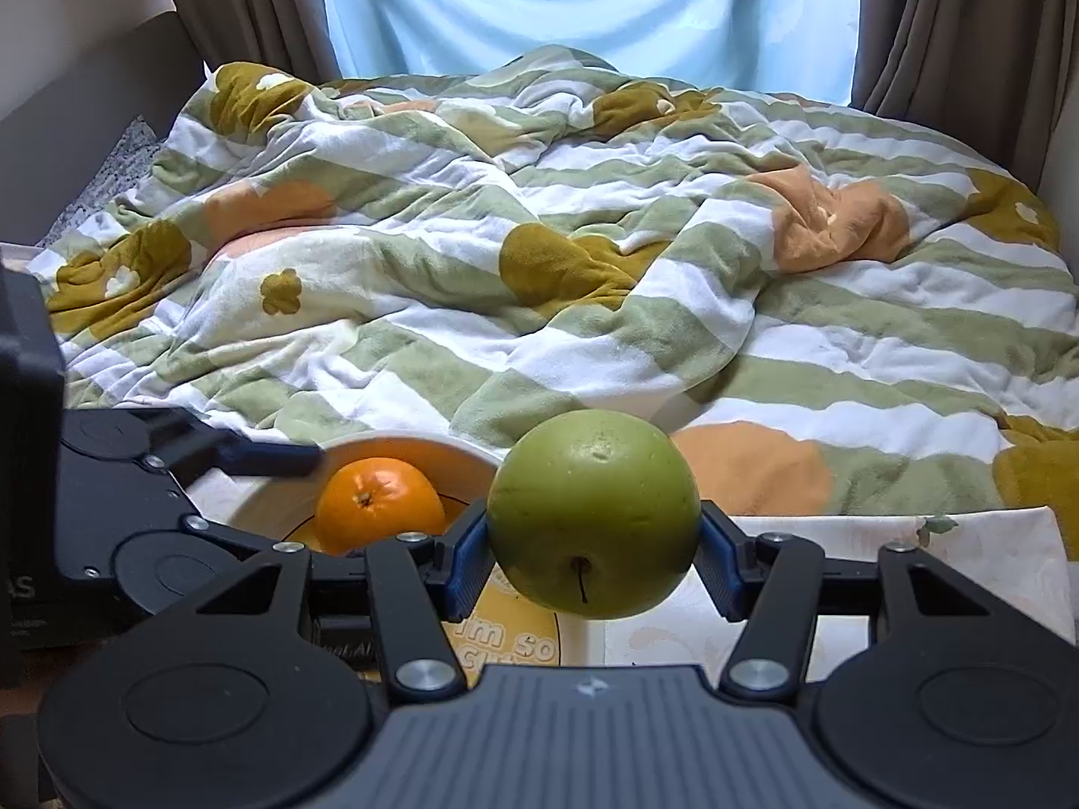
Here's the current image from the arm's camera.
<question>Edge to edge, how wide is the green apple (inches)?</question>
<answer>Around 1.8 inches.</answer>
